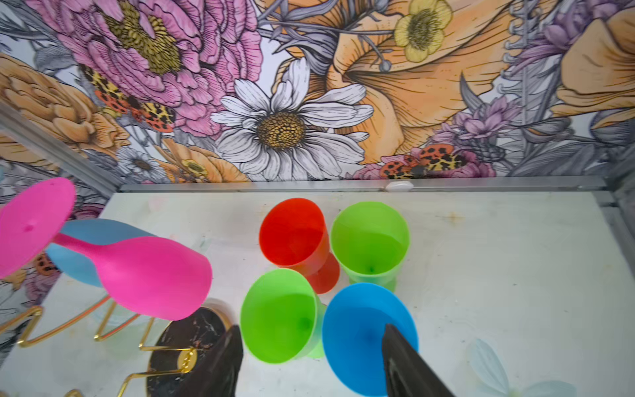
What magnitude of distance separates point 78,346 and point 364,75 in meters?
0.718

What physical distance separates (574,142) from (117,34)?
70.1cm

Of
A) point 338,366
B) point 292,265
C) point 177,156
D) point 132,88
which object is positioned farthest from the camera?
point 177,156

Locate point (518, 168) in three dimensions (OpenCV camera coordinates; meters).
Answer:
(0.375, -0.071, 0.401)

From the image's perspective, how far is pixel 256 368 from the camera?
355 millimetres

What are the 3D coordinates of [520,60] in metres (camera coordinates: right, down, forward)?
(0.250, -0.168, 0.266)

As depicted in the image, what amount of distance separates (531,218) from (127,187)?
3.265 ft

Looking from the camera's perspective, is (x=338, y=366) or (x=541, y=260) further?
(x=541, y=260)

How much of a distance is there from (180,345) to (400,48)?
0.537m

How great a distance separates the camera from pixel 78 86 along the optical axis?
41.9cm

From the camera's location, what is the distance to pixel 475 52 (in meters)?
0.268

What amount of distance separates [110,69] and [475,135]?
2.022 ft

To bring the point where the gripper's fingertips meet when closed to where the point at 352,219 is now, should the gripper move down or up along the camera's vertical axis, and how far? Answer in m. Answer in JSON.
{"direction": "up", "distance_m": 0.040}

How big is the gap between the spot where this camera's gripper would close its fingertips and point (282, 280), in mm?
170

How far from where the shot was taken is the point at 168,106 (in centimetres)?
42.1

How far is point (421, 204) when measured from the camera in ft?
1.369

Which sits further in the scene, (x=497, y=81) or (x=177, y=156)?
(x=177, y=156)

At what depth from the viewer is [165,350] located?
38.4 centimetres

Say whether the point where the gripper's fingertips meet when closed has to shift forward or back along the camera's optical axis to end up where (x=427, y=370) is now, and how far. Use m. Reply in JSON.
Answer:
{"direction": "back", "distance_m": 0.026}

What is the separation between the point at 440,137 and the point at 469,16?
0.163m

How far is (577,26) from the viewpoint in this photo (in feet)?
0.768

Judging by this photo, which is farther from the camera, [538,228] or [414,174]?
[414,174]

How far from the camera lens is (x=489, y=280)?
1.093 feet

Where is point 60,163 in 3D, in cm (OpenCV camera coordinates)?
(-67.5, -11.9, 59.9)

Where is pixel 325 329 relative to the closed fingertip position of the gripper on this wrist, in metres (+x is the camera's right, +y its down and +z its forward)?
(0.015, 0.054, 0.114)

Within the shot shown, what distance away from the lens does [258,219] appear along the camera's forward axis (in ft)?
1.622

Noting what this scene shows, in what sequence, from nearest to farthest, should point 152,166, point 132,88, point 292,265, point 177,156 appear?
point 292,265 < point 132,88 < point 177,156 < point 152,166
